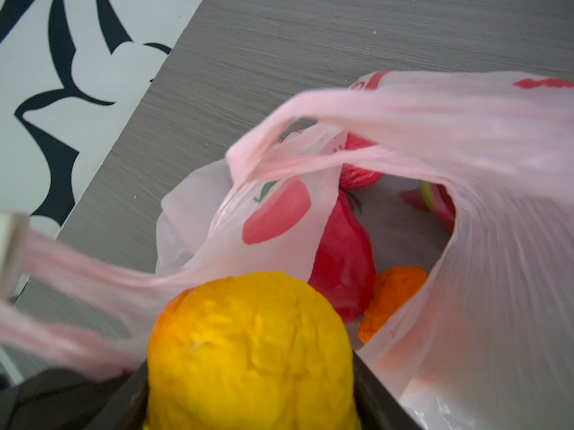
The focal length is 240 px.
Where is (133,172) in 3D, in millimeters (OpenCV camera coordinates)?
(-219, -57, 317)

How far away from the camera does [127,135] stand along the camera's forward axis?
0.337 m

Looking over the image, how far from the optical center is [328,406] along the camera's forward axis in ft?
0.215

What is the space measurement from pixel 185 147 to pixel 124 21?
216 mm

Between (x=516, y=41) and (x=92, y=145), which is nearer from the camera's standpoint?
(x=516, y=41)

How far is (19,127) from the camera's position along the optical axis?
0.277 m

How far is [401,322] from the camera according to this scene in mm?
127

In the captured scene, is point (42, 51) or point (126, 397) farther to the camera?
point (42, 51)

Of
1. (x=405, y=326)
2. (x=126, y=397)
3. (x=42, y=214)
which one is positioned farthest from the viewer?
(x=42, y=214)

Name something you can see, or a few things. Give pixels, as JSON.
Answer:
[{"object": "yellow round fruit", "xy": [250, 346]}, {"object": "plastic bag", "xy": [519, 260]}, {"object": "red fruit", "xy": [343, 267]}, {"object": "loop handles", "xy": [258, 157]}]

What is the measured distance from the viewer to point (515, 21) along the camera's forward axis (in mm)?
278

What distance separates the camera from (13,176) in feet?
0.951

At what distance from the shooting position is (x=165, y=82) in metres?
0.351

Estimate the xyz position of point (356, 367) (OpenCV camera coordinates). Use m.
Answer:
(0.020, 0.042, 0.074)

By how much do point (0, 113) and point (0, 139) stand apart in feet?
0.102

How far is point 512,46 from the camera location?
0.271m

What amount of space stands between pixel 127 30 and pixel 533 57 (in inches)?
19.70

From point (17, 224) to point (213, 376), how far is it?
8.3 centimetres
